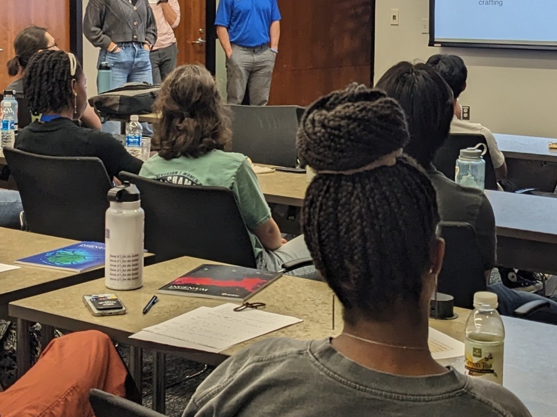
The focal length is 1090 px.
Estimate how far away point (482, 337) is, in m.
1.88
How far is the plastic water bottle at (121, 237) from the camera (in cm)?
248.0
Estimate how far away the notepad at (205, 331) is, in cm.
217.6
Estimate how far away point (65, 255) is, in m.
2.78
